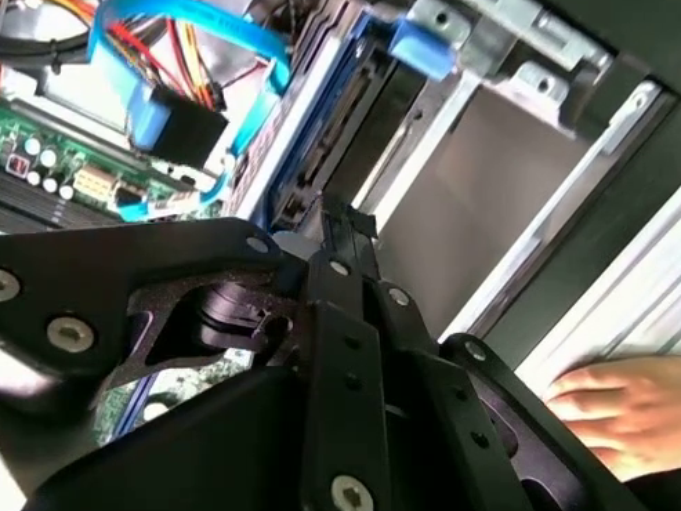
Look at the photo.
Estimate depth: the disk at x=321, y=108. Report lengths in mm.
That's 167 mm.
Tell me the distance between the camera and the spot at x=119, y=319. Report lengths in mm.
Maybe 74 mm.
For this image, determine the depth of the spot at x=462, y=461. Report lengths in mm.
I'd say 80 mm.
